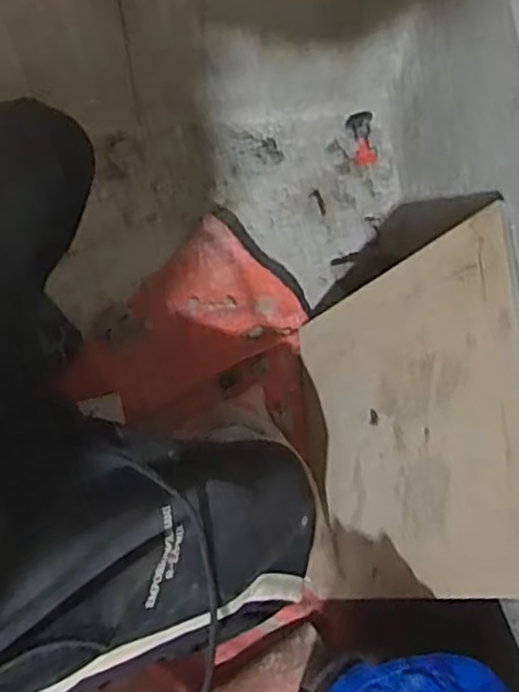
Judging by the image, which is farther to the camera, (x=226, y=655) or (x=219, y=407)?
(x=219, y=407)

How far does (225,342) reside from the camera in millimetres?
802

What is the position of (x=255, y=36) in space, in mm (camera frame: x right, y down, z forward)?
(-6, -318, 769)

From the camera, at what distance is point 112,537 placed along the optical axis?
527mm

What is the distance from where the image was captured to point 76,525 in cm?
51.7

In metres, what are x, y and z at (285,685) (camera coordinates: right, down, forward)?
(0.025, 0.332, 0.678)

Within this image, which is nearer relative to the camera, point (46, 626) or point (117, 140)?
point (46, 626)

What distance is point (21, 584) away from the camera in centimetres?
48.7

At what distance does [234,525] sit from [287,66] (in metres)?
0.53

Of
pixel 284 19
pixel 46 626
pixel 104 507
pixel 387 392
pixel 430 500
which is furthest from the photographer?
pixel 284 19

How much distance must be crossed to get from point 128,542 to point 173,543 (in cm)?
3.4

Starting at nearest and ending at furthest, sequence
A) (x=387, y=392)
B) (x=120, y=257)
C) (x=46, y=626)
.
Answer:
(x=46, y=626) → (x=387, y=392) → (x=120, y=257)

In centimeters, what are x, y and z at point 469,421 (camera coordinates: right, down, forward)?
(16.7, 6.2, 57.9)

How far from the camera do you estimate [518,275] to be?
21.75 inches

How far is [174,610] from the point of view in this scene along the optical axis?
0.53m

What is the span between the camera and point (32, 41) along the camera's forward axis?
0.73 m

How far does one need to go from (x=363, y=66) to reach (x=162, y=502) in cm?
56.4

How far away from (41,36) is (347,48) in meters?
0.32

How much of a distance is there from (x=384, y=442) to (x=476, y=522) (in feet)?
0.40

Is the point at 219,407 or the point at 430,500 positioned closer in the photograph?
the point at 430,500

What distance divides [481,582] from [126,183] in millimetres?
606

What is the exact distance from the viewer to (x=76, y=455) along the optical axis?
52.4 centimetres

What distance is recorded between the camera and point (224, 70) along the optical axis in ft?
2.68
